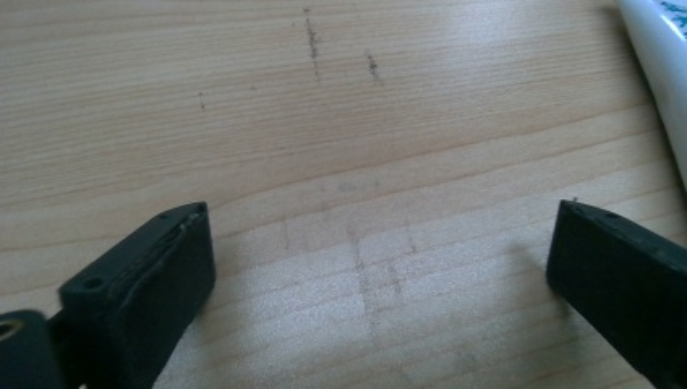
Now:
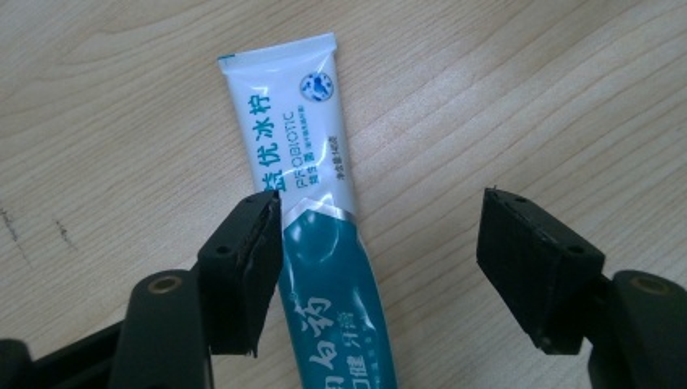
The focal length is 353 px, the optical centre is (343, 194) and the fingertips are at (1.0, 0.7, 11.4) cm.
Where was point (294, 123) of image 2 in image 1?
out of view
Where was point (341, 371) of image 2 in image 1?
out of view
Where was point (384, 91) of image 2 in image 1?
out of view
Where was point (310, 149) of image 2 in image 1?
out of view
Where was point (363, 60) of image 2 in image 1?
out of view
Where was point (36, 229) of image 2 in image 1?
[342, 55]
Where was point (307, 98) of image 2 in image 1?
out of view
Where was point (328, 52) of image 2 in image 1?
out of view
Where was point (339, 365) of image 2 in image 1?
out of view
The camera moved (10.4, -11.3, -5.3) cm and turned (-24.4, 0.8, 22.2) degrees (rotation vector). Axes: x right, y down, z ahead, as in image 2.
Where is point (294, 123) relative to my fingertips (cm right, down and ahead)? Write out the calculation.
Match in image 1: out of view, so can't triangulate
Depth ≈ 12.8 cm
Right of the camera = (x − centre x) × depth ÷ focal length = (294 − 343) × 12.8 ÷ 353 = -1.8 cm
Down from the camera = (y − centre y) × depth ÷ focal length = (123 − 194) × 12.8 ÷ 353 = -2.6 cm
From the fingertips = (right, down, depth) − fingertips = (-1.8, -2.6, 12.8) − (1.0, 0.7, 11.4) = (-2.8, -3.3, 1.4) cm
If I closed now, would that point be between the fingertips? no
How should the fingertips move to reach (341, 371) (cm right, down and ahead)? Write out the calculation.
Match in image 1: out of view, so can't triangulate
Depth ≈ 11.9 cm
Right of the camera = (x − centre x) × depth ÷ focal length = (341 − 343) × 11.9 ÷ 353 = -0.1 cm
Down from the camera = (y − centre y) × depth ÷ focal length = (371 − 194) × 11.9 ÷ 353 = 6.0 cm
From the fingertips = (right, down, depth) − fingertips = (-0.1, 6.0, 11.9) − (1.0, 0.7, 11.4) = (-1.1, 5.3, 0.5) cm
If I closed now, would that point be between the fingertips? no
